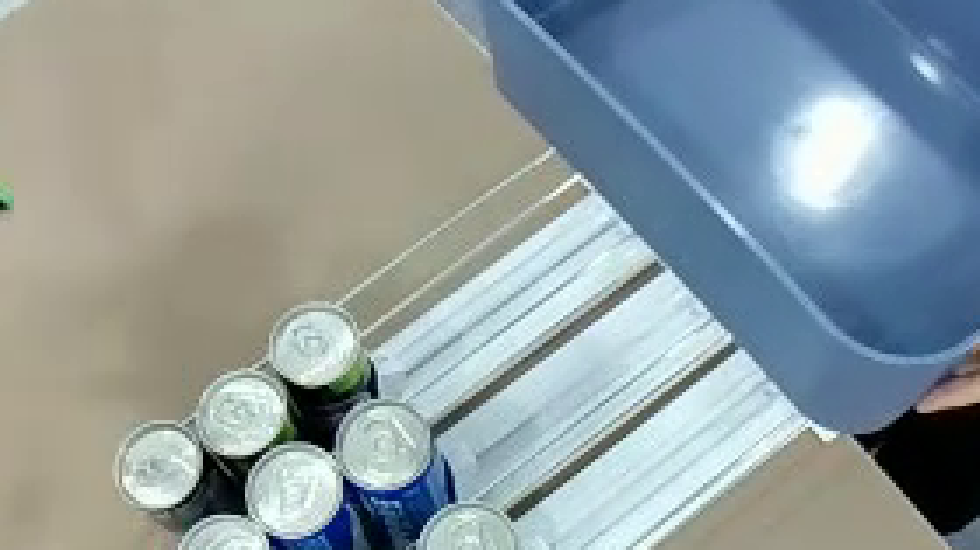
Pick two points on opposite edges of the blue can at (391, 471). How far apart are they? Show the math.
Real span ≈ 4.7 cm
Opposite edges: (358, 493), (435, 444)
Span in pixels = sqrt((435 - 358)^2 + (493 - 444)^2) = 91 px
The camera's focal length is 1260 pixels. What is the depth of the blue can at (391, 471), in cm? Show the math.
Distance from the camera = focal length * real span / span in pixels = 1260 * 4.7 / 91 = 65.1 cm
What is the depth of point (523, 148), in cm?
86.8
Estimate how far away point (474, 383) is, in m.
0.808
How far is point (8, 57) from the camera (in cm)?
95.6
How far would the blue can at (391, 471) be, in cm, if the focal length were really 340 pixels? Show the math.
Distance from the camera = focal length * real span / span in pixels = 340 * 4.7 / 91 = 17.6 cm
